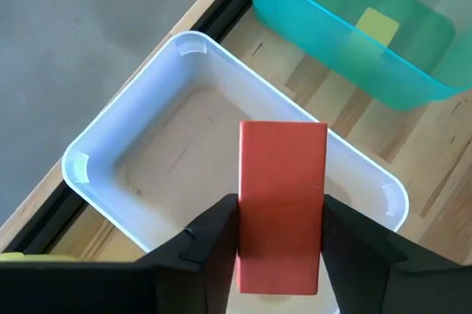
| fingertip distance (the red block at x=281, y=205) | 15 millimeters. |
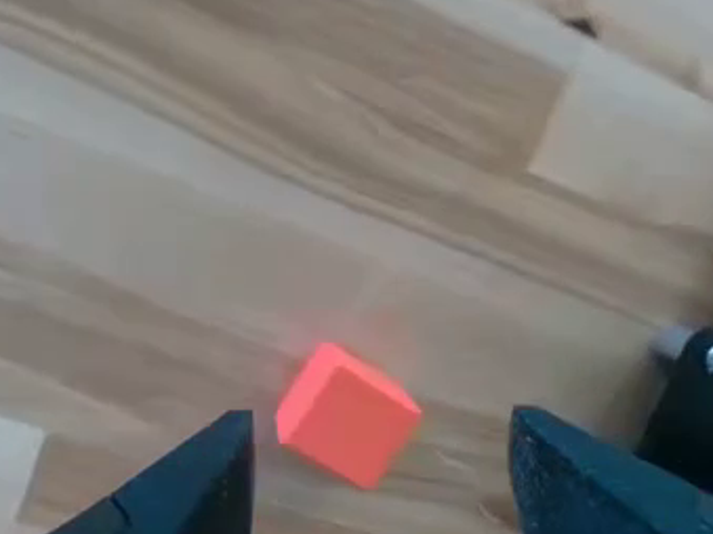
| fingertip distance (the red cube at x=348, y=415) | 84 millimeters. |
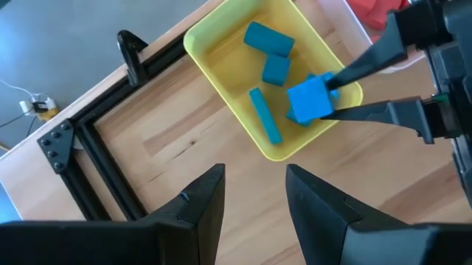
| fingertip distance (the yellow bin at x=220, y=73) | 246 millimeters. |
